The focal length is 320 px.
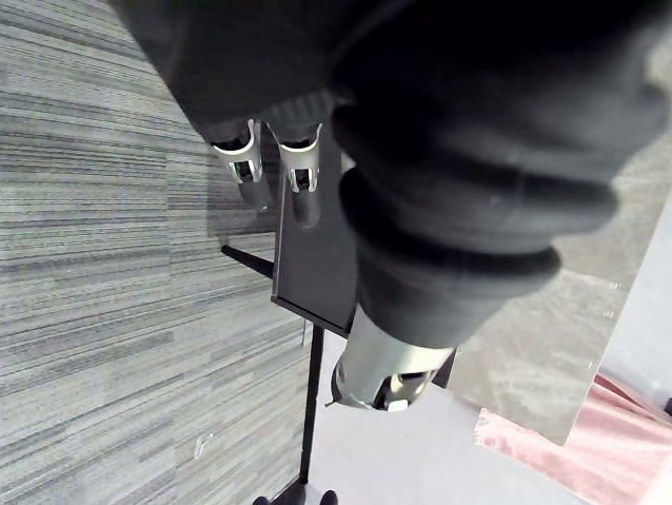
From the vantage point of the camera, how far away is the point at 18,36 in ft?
1.553

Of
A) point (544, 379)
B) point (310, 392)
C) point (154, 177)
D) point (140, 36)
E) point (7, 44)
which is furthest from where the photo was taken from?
point (310, 392)

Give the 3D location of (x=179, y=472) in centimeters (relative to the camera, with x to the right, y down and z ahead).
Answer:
(-45.2, 63.7, 91.5)

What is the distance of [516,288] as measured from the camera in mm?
76

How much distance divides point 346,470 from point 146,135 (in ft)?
4.412

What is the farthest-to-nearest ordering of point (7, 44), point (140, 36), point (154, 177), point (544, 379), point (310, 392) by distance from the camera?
1. point (310, 392)
2. point (154, 177)
3. point (7, 44)
4. point (544, 379)
5. point (140, 36)

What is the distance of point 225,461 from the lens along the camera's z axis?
1047mm

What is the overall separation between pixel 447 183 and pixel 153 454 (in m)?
1.073

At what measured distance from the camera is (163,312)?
2.508 ft

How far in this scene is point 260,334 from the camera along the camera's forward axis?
1.032 meters

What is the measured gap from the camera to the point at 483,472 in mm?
903

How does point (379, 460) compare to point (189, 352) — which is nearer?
point (189, 352)

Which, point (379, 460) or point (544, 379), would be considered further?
point (379, 460)

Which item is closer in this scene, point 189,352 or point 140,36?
point 140,36

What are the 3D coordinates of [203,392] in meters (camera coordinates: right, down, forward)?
(-0.379, 0.403, 0.913)

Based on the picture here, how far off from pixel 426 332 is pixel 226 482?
4.352ft

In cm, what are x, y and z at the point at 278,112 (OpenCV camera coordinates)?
(-1.2, -2.8, 6.6)

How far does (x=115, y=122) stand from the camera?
23.43 inches

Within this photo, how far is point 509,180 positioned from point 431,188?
0.050 feet

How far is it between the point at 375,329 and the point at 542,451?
101.3 cm

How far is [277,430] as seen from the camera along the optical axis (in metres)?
1.227

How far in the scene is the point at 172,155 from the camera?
68.8 cm

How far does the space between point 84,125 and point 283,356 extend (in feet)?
2.862
